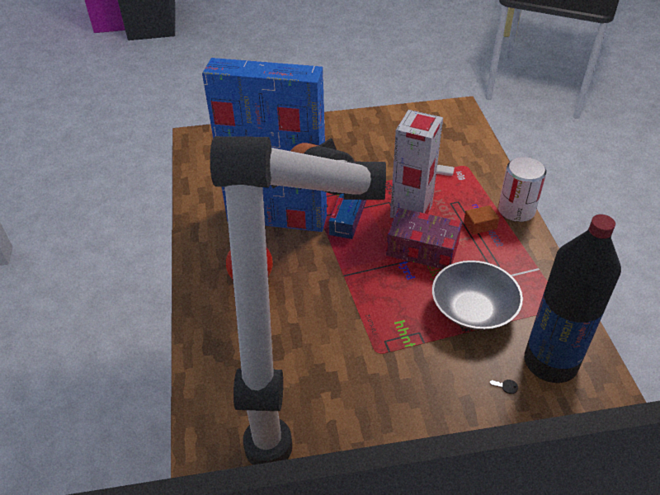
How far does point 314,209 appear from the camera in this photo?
1276mm

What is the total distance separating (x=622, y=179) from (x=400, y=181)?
1.637 metres

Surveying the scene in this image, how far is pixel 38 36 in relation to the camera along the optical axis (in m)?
3.430

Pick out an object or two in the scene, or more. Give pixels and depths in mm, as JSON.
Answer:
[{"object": "bowl", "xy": [477, 294], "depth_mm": 1191}]

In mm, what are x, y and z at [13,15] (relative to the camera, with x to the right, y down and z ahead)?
(-1701, -1248, 3601)

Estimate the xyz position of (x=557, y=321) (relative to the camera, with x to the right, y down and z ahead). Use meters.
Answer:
(0.330, 0.107, 0.973)

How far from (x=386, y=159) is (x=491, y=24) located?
2299 mm

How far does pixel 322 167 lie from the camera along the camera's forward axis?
0.819 m

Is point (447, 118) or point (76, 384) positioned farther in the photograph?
point (76, 384)

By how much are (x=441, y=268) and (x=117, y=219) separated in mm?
1569

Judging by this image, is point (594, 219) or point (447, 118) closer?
point (594, 219)

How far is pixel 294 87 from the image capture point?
1089 mm

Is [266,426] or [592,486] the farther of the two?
[266,426]

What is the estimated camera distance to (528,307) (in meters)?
1.174

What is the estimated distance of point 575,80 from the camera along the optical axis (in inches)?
120.44

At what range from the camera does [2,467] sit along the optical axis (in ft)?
5.843

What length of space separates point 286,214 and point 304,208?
4.3cm

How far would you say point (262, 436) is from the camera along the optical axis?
930 millimetres
